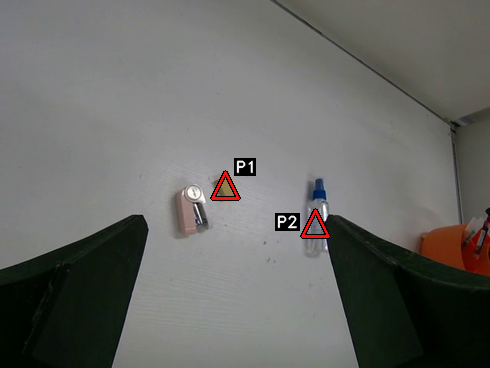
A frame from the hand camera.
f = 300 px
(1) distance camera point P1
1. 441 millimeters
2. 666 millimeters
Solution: 1
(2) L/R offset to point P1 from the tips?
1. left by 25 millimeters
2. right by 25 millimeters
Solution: 1
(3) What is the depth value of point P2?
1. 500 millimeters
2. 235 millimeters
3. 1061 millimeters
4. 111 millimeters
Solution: 1
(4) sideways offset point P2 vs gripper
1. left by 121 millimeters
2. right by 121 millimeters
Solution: 2
